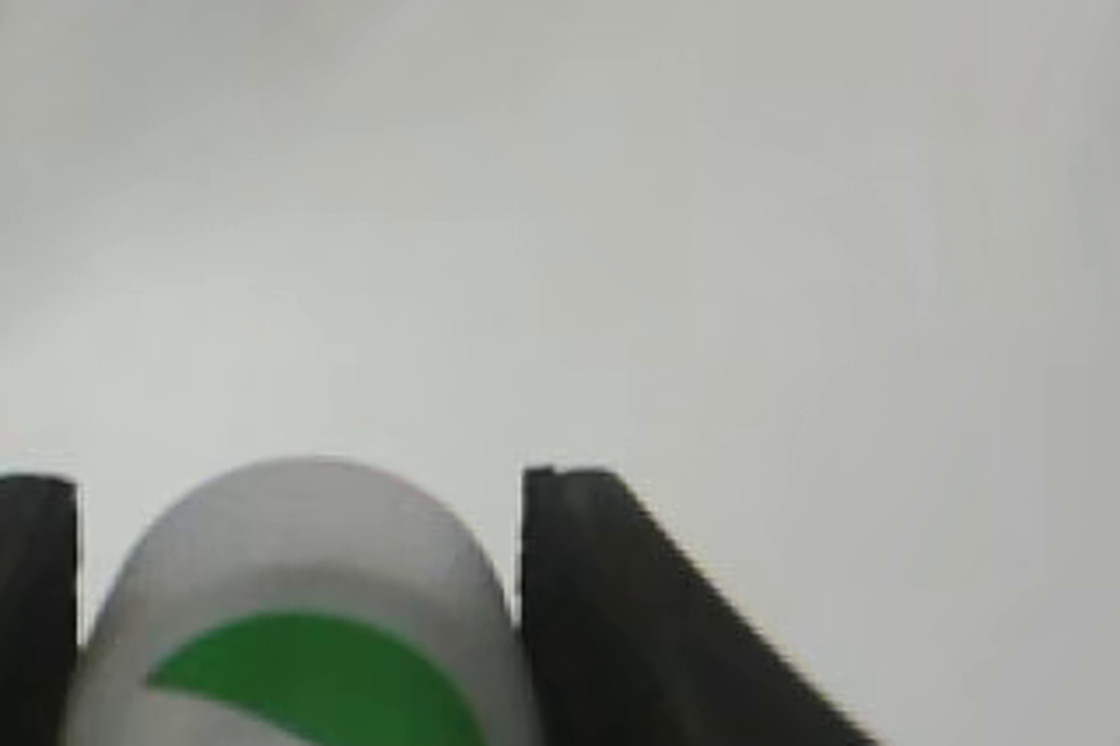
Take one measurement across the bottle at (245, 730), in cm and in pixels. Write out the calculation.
True span ≈ 2.8 cm
Opposite edges: (64, 730), (537, 730)
Apparent span = 537 - 64 = 473 px
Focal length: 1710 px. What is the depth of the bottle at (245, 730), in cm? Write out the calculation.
Depth = focal length × true span / apparent span = 1710 × 2.8 / 473 = 10.1 cm
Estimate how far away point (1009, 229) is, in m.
0.331
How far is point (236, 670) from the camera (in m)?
0.100
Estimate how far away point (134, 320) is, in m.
0.333
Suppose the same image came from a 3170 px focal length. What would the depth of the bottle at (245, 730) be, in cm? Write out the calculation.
Depth = focal length × true span / apparent span = 3170 × 2.8 / 473 = 18.8 cm
